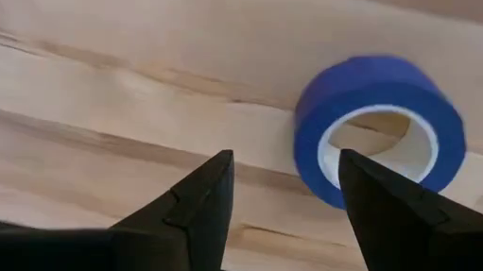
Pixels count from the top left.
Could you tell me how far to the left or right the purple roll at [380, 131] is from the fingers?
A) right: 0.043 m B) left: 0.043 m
A
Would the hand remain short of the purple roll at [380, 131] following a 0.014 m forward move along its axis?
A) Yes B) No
A
